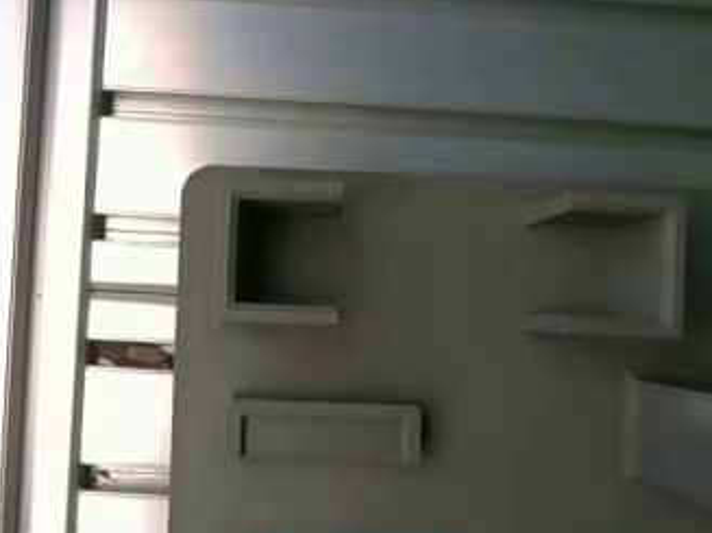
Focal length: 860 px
The estimated depth of the spot at pixel (186, 11) from the camera is 0.272 m.
In camera coordinates, the spot at pixel (434, 131) has a depth of 0.279 m.
In camera coordinates, the spot at pixel (530, 314) has a depth of 0.266 m.
